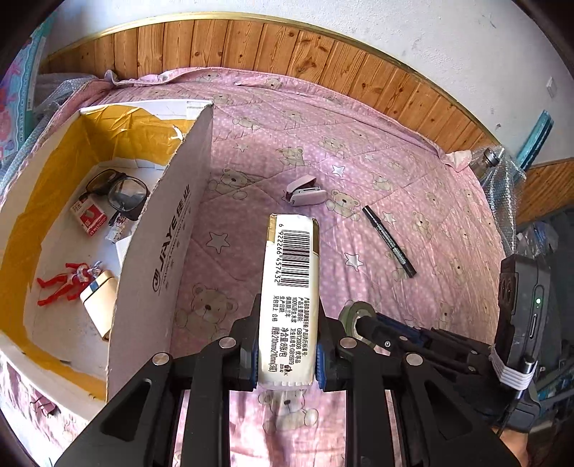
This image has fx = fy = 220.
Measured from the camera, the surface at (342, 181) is 37.1 centimetres away.
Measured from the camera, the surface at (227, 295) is 22.6 centimetres away.
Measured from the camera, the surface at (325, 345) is 8.0 centimetres away.
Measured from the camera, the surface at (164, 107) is 20.2 centimetres away.
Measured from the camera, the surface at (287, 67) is 45.3 centimetres away.
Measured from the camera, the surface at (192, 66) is 42.1 centimetres away.
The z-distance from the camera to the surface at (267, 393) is 18.0 centimetres.
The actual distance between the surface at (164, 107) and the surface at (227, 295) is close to 24.0 centimetres.
